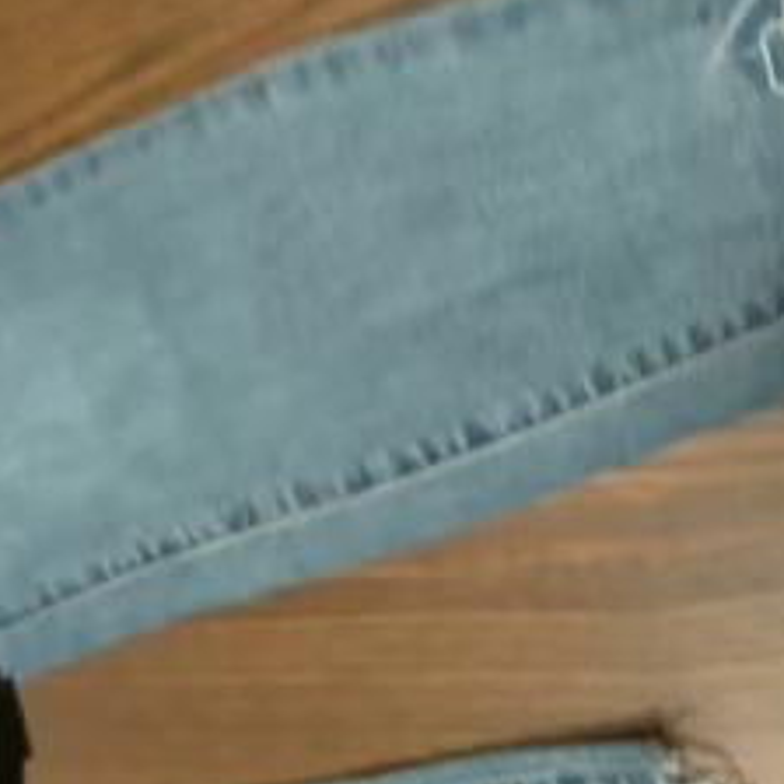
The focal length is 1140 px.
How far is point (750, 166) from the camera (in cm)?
31.1
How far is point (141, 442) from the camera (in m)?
0.410
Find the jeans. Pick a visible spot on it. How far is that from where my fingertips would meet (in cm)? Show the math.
Where the fingertips would meet: pixel (459, 723), depth ≈ 9.5 cm
Jeans: pixel (491, 243), depth ≈ 34.4 cm
Forward = object depth − fingertip depth = 34.4 − 9.5 = 24.9 cm
Right of the fingertips ≈ 0.9 cm
Down from the fingertips ≈ -5.4 cm
Distance = √(forward² + right² + down²) = √(24.9² + 0.9² + (-5.4)²) = 25.5 cm
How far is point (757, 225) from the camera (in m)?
0.314
